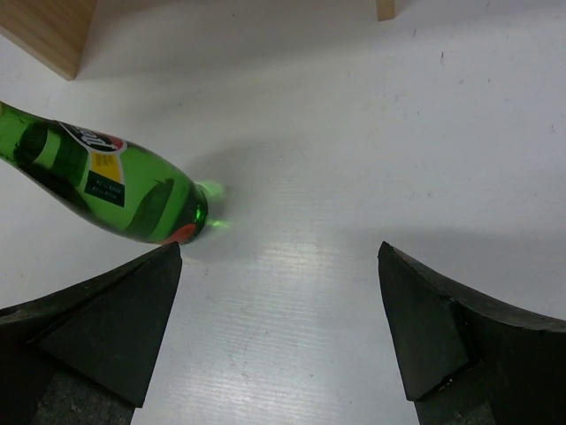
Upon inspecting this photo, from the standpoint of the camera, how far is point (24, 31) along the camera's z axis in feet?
1.23

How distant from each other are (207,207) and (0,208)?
0.28 m

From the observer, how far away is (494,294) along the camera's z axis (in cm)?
22.8

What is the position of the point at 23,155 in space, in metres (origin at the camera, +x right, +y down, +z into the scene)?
(-0.141, -0.029, 0.182)

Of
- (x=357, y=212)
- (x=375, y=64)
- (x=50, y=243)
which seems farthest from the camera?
(x=50, y=243)

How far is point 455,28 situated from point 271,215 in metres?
0.22

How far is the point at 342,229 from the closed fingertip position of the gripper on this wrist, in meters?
0.13

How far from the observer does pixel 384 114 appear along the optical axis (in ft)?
0.95

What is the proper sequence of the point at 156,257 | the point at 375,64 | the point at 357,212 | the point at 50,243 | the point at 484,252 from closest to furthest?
1. the point at 156,257
2. the point at 484,252
3. the point at 357,212
4. the point at 375,64
5. the point at 50,243

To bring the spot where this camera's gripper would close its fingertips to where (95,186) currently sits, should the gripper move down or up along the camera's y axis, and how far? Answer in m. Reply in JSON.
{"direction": "up", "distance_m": 0.033}

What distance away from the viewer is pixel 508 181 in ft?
0.81

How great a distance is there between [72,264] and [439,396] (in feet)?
1.19

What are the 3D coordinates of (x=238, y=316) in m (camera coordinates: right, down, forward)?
(-0.041, 0.085, 0.278)

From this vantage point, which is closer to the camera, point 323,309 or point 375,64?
point 323,309

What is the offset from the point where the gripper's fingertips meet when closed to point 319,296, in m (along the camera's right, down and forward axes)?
(0.028, 0.046, 0.114)

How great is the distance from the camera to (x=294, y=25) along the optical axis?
1.144 ft

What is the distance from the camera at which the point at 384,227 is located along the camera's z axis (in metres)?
0.26

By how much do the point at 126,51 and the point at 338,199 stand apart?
1.082 feet

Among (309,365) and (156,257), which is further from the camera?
(309,365)

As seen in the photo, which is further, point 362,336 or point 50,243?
point 50,243

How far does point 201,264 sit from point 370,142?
0.579 feet

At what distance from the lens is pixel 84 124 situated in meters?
0.40

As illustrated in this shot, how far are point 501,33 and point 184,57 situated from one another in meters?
0.31

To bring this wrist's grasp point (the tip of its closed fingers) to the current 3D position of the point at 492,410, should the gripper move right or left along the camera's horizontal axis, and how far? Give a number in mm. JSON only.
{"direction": "right", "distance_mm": 45}

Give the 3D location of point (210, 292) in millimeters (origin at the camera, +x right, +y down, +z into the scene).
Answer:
(-67, 69, 291)

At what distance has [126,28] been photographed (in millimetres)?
430

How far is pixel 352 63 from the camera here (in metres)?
0.32
